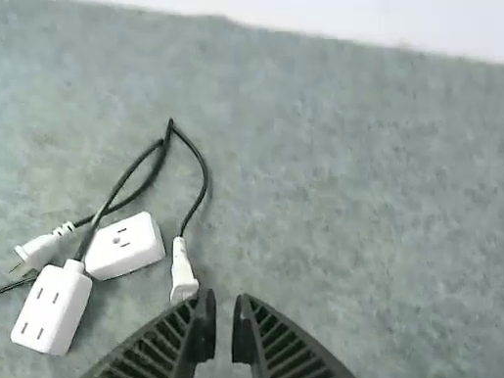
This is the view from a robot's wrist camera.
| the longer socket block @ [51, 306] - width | 3.3 cm |
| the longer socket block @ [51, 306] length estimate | 5.8 cm |
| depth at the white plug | 26.9 cm |
